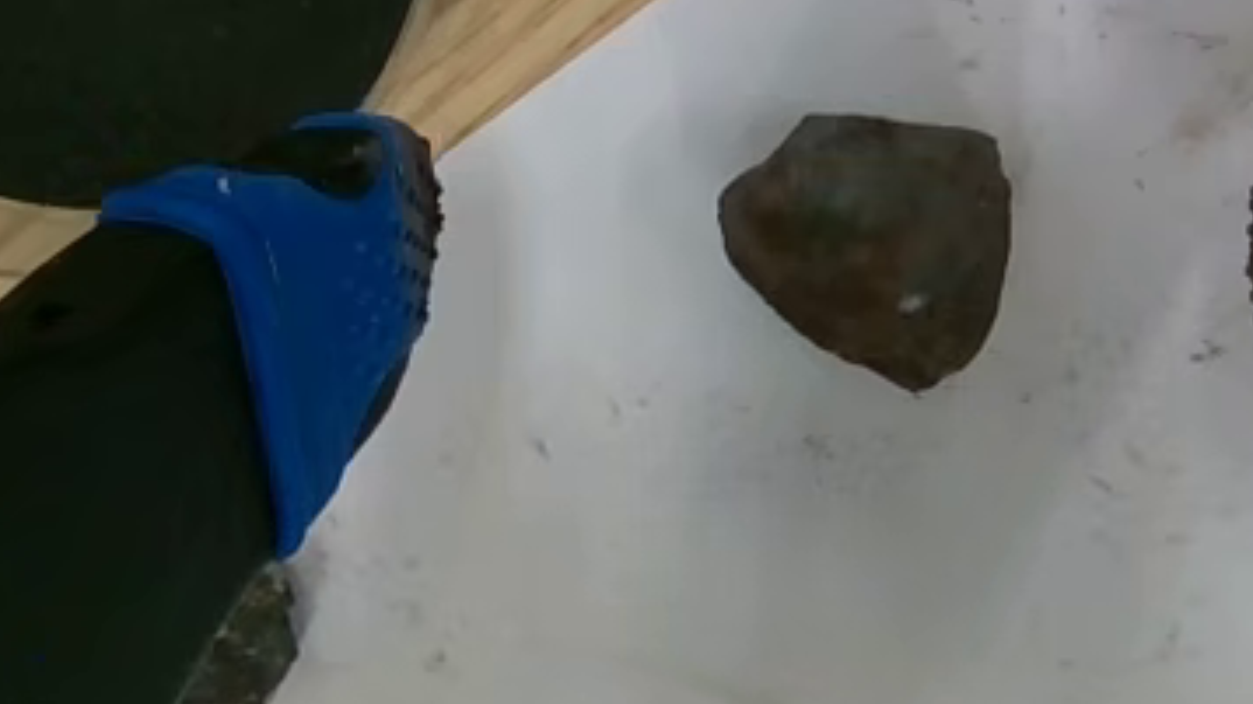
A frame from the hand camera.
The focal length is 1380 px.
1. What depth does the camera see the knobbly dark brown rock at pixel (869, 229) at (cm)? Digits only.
11.3
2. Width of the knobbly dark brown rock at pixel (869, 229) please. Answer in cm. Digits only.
2.5
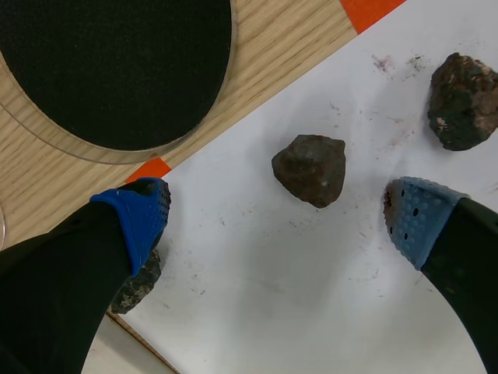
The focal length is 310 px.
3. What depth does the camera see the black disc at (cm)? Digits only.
10.5
